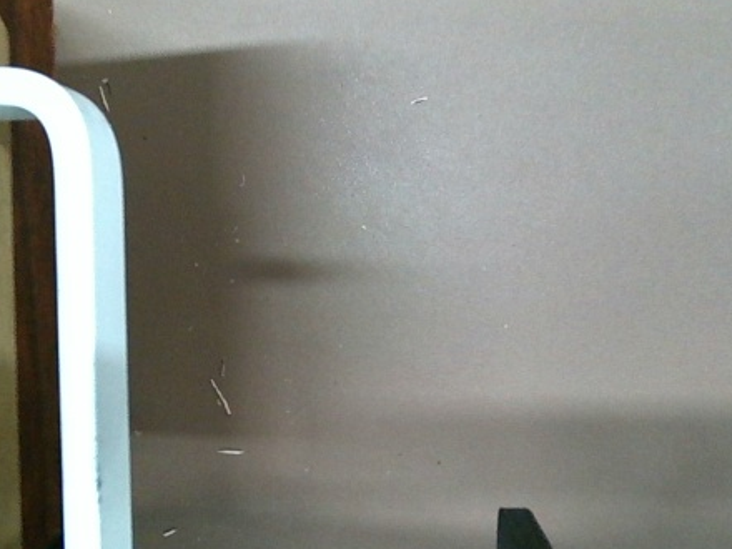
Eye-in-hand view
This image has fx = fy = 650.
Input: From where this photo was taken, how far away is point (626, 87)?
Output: 244 millimetres
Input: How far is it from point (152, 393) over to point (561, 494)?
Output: 175 millimetres
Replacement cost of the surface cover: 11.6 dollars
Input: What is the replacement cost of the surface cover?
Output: The replacement cost of the surface cover is 11.6 dollars.
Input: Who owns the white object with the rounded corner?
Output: I can't tell from the photo who owns it.
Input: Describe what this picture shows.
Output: A plain grey-brown surface scattered with small pale slivers, with a white rounded bar and a strip of dark brown at the left and a small black shape at the bottom edge.
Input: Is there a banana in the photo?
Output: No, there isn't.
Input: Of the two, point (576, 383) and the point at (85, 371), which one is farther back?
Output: point (576, 383)
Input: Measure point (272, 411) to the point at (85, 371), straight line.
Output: 163 millimetres
